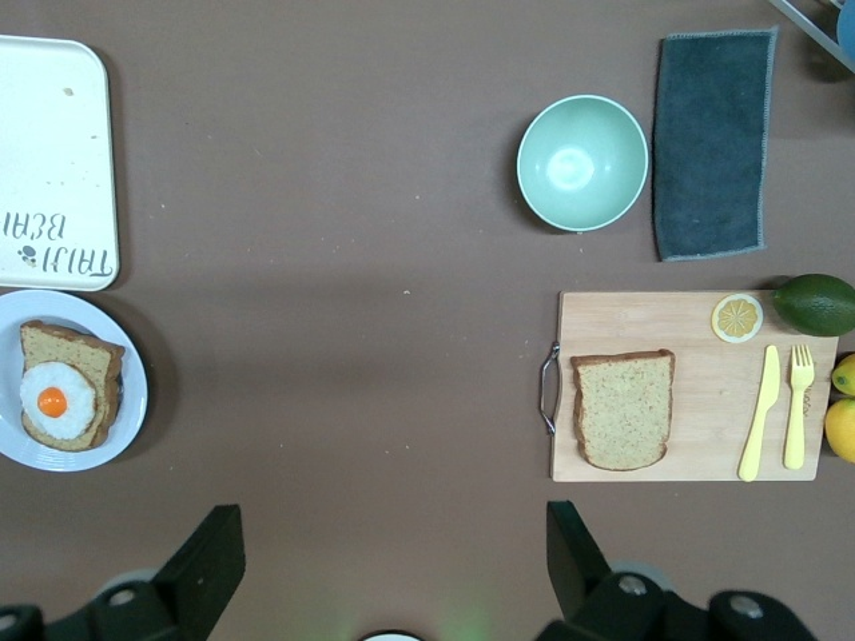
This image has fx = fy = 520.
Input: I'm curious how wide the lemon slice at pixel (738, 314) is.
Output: Approx. 2.2 inches
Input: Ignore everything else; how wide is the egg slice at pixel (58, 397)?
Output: Approx. 3.2 inches
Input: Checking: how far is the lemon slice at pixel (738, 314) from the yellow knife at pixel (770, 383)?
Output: Approx. 3.8 inches
